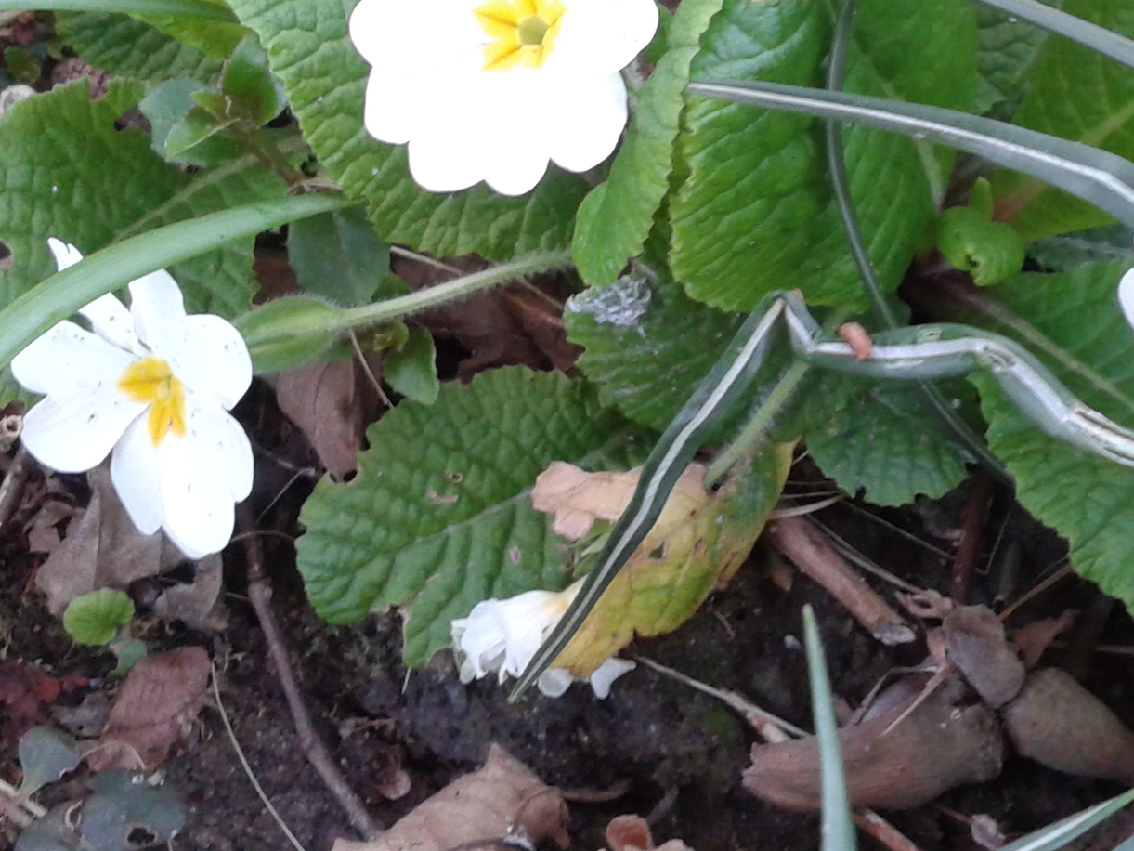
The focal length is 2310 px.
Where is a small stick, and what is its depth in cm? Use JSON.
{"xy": [293, 687], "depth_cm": 23.2}
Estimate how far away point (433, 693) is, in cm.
23.2
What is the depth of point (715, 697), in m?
0.234
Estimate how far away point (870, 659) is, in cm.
23.7
